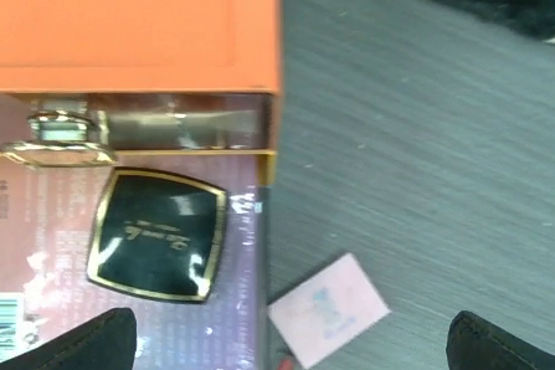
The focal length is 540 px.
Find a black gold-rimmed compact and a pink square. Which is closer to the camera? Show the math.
Black gold-rimmed compact: pixel (159, 225), depth ≈ 27.3 cm
Pink square: pixel (332, 307), depth ≈ 37.8 cm
Depths: 27.3 < 37.8
Answer: black gold-rimmed compact
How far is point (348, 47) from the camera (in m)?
0.407
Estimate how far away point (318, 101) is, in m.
0.402
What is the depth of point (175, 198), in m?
0.276
